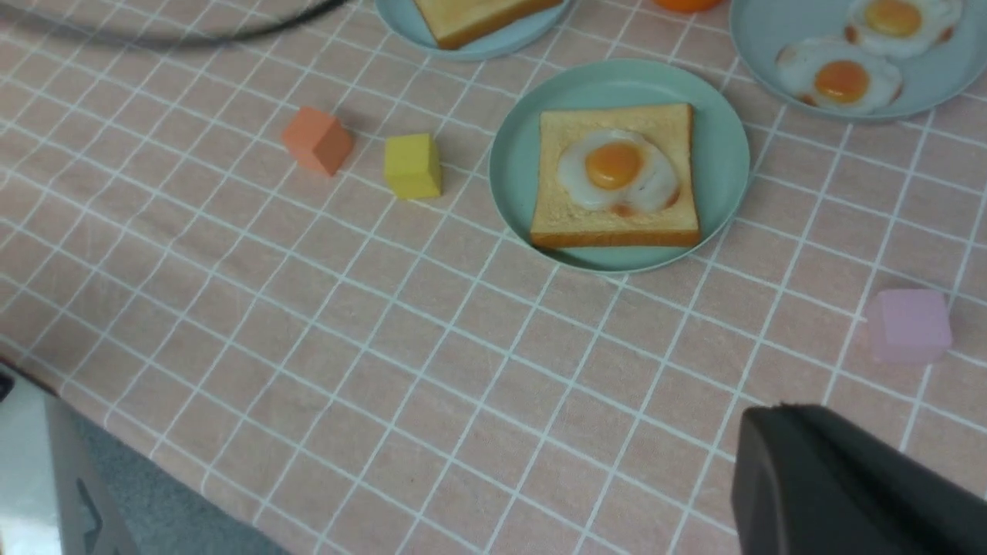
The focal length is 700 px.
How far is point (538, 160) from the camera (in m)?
0.537
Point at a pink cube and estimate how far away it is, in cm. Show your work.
Pixel: (908, 325)
Edge pixels: (908, 289), (908, 364)
Span in the image = 364 - 289 = 75 px
True span ≈ 4.5 cm
Distance from the camera = focal length * true span / span in the image = 700 * 4.5 / 75 = 42.0 cm
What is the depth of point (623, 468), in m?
0.432
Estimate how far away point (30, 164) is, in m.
0.629
